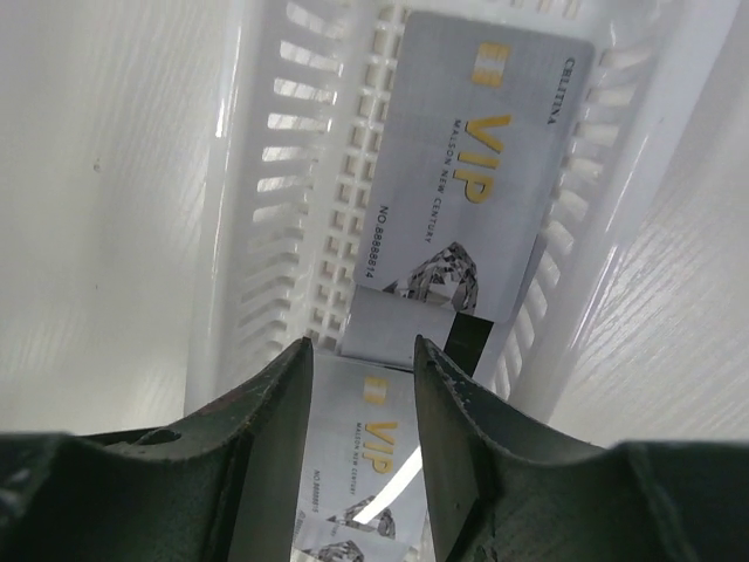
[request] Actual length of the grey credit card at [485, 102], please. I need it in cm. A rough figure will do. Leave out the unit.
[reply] 9
